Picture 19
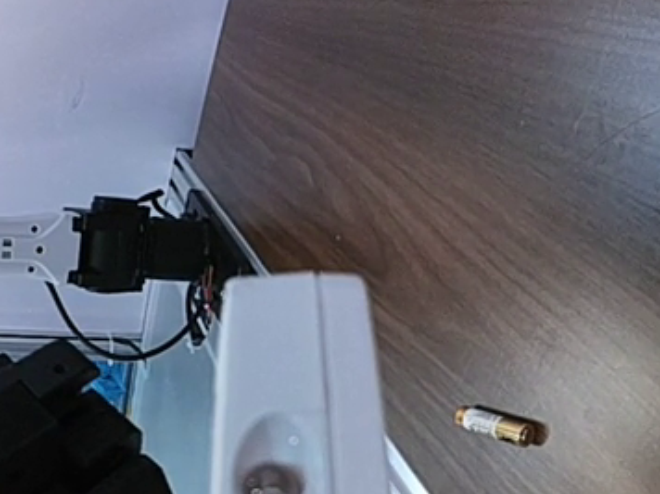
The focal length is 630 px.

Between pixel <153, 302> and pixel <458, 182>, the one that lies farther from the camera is pixel <153, 302>.
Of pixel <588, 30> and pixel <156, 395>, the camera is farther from pixel <156, 395>.
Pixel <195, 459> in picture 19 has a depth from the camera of 62.9 centimetres.
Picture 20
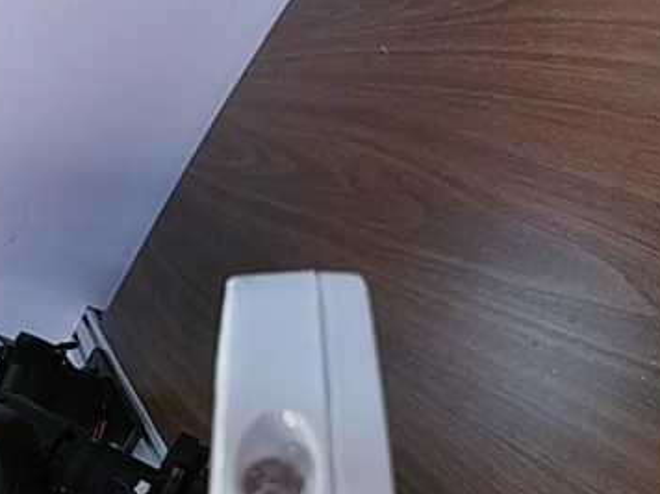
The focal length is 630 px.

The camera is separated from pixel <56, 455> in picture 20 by 29.0 centimetres.
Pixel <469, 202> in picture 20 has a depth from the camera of 39.8 centimetres.
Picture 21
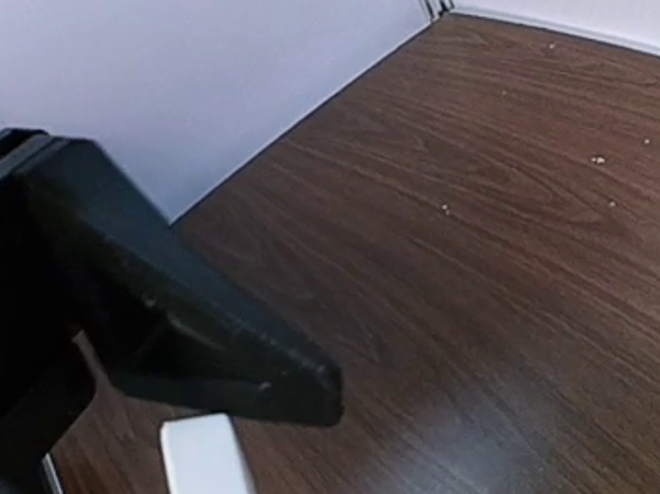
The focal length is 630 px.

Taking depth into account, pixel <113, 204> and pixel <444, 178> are 47.0 centimetres apart.
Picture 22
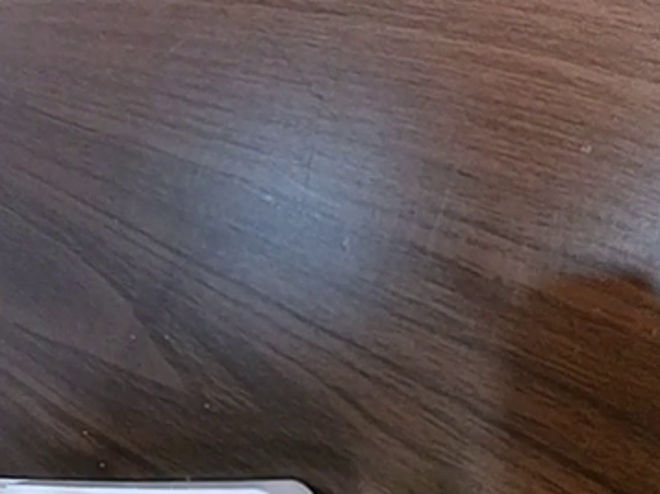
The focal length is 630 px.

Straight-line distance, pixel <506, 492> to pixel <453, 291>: 4.2 centimetres.
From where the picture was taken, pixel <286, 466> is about 13.7 centimetres away.
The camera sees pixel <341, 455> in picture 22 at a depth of 13.1 centimetres.
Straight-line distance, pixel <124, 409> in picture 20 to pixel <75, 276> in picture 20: 25.8 centimetres.
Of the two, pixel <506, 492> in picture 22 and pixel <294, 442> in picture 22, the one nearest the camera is pixel <506, 492> in picture 22.
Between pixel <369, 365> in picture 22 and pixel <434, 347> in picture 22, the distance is 1.5 centimetres.
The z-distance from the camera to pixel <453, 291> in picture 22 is 12.7 centimetres.
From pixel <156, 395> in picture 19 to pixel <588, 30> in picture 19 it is 69.3 centimetres.
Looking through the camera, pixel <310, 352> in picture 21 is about 10.5 centimetres away.
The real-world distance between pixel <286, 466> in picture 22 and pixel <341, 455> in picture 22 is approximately 1.5 centimetres.
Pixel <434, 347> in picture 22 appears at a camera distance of 12.7 centimetres.
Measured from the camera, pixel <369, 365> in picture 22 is 13.2 centimetres away.
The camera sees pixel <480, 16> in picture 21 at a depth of 76.8 centimetres.
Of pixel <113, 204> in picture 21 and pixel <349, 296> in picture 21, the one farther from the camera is pixel <349, 296> in picture 21.
